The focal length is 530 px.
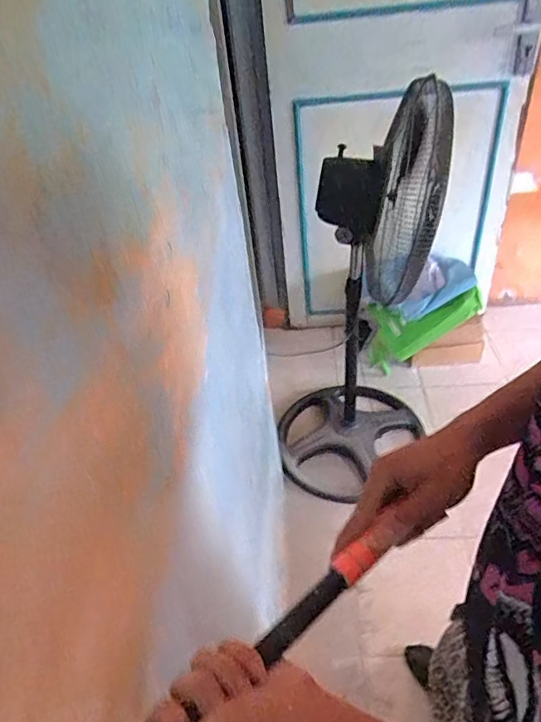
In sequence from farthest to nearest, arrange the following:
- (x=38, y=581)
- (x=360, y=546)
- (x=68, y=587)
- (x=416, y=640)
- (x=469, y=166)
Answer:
(x=469, y=166)
(x=416, y=640)
(x=360, y=546)
(x=68, y=587)
(x=38, y=581)

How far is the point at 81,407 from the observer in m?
0.300

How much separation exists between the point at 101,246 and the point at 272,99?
1323 mm

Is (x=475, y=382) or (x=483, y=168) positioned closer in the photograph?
(x=483, y=168)

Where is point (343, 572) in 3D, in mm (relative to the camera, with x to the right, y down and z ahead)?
(54, 158, 392)

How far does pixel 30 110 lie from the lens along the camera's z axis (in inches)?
10.00

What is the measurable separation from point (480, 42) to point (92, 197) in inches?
63.29

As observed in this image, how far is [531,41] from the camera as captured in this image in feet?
4.934

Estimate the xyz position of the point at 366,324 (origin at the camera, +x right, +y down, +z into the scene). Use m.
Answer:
(0.272, -0.105, 1.495)

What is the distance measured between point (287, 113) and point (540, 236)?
3.656 ft

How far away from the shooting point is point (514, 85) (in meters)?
1.593

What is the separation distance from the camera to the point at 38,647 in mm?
246

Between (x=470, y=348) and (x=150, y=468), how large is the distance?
1813mm

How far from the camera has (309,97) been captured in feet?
5.031

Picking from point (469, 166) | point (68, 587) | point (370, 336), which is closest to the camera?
point (68, 587)

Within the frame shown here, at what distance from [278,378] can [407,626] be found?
2.999 feet

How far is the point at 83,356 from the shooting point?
0.305m

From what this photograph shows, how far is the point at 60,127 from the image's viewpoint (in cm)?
28.6

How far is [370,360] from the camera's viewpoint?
6.428 feet

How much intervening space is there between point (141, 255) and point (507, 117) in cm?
164.3

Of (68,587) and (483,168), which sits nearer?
(68,587)

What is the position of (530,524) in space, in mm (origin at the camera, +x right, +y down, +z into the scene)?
(179, 113, 363)

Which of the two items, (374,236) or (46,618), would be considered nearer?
(46,618)
